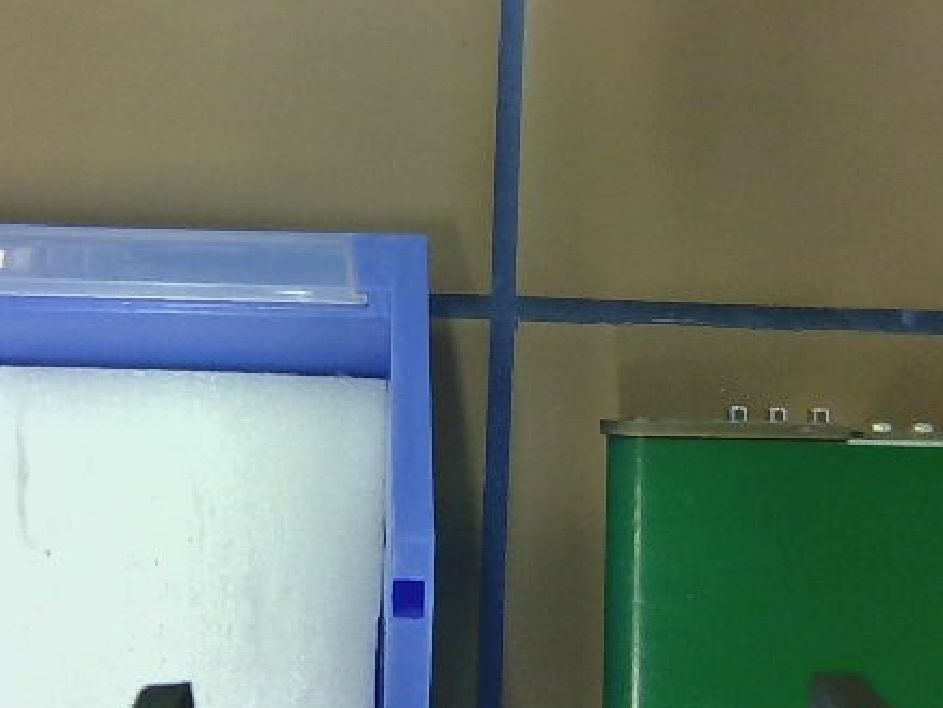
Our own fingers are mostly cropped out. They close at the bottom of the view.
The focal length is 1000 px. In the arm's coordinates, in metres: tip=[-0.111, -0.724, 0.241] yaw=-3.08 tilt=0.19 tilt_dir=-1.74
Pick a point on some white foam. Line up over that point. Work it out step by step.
White foam: at (130, 529)
Going straight down, the gripper lands at: (428, 529)
Gap right in the image ≈ -0.111 m
Gap up in the image ≈ 0.006 m
Image right, in the arm's axes = (cos(yaw), sin(yaw)) = (cos(-3.08), sin(-3.08)) = (-0.998, -0.062)
Image up, in the arm's axes = (-sin(yaw), cos(yaw)) = (0.062, -0.998)
Move = gap right * image right + gap up * image up = -0.111 * (-0.998, -0.062) + 0.006 * (0.062, -0.998) = (0.111, 0.001) m
Goal = tip + move = (-0.111, -0.724) + (0.111, 0.001) = (0.000, -0.723) m
Length of the move = sqrt(0.111^2 + 0.001^2) = 0.111 m
Lined up to begin with (within 0.02 m)? 0.111 >= 0.02, so no
